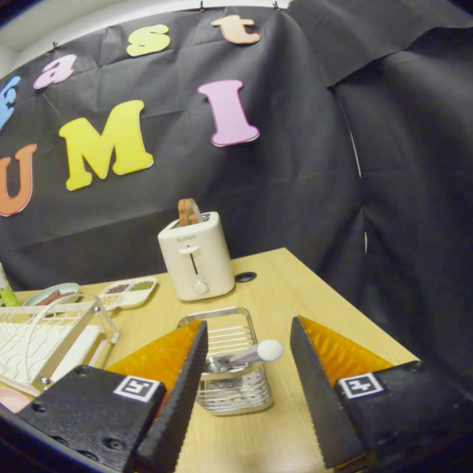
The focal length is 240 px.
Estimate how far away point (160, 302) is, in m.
0.44
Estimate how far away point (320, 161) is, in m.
0.74
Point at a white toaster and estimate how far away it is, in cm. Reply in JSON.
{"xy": [196, 257], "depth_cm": 40.0}
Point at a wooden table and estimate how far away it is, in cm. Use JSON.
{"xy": [286, 275], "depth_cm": 45.9}
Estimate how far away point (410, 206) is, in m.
0.58
